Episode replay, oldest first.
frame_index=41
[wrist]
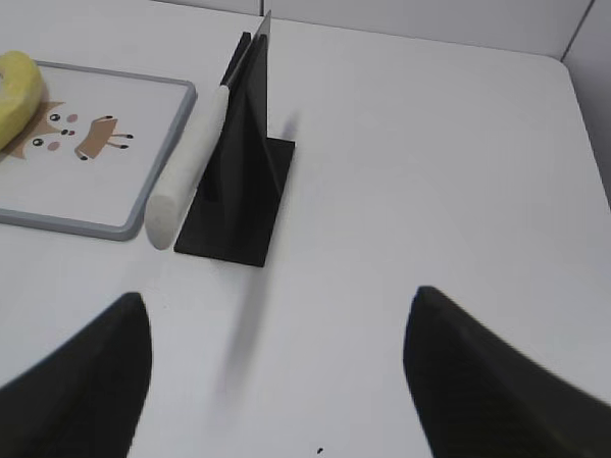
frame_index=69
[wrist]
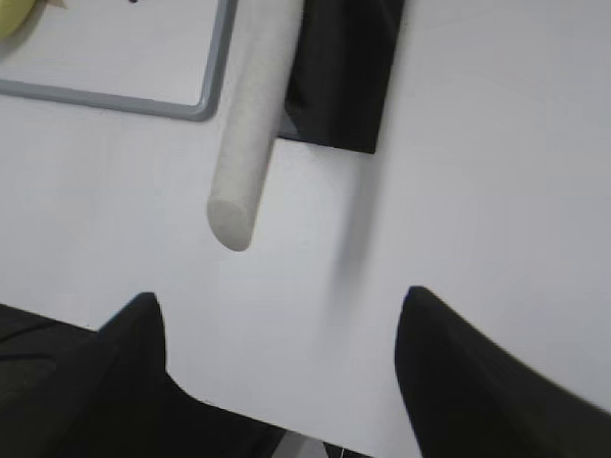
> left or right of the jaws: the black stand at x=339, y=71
right
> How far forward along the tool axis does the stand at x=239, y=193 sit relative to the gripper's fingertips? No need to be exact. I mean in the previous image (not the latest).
12 in
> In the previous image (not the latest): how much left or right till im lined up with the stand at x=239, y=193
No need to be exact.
1 in left
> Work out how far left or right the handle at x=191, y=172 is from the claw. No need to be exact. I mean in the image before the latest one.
2 in left
